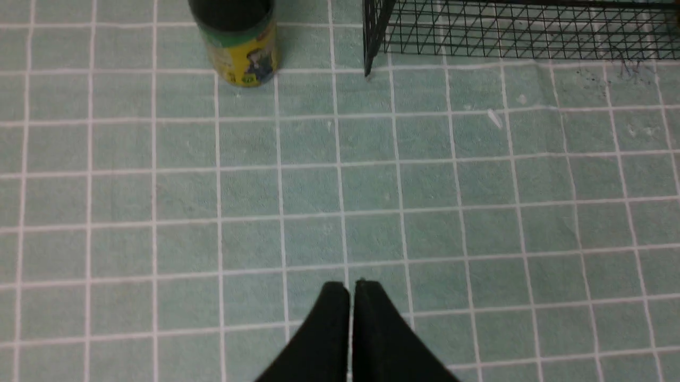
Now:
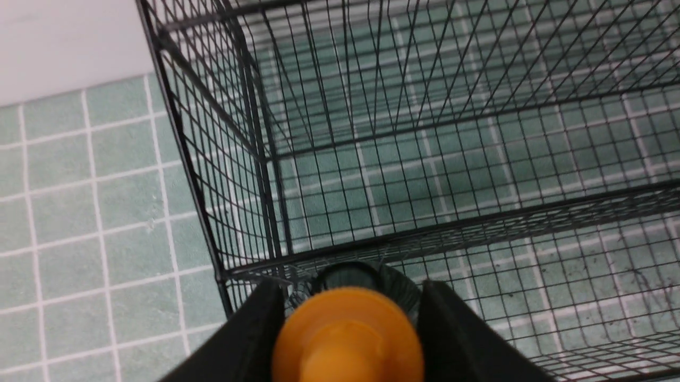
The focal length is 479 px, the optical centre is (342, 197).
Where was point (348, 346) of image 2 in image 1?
out of view
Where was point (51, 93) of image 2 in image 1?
out of view
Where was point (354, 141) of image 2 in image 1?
out of view
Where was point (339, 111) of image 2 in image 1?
out of view
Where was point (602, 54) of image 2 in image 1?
out of view
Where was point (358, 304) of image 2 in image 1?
moved
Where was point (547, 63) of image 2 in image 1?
out of view
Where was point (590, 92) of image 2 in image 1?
out of view
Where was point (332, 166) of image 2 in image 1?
out of view
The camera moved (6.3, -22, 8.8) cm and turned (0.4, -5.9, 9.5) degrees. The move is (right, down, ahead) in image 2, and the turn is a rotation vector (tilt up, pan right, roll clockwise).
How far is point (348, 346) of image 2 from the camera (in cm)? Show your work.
In image 1: out of view, so can't triangulate
Depth ≈ 8.1 cm
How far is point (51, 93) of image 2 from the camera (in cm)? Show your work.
In image 1: out of view, so can't triangulate
Depth ≈ 36.4 cm
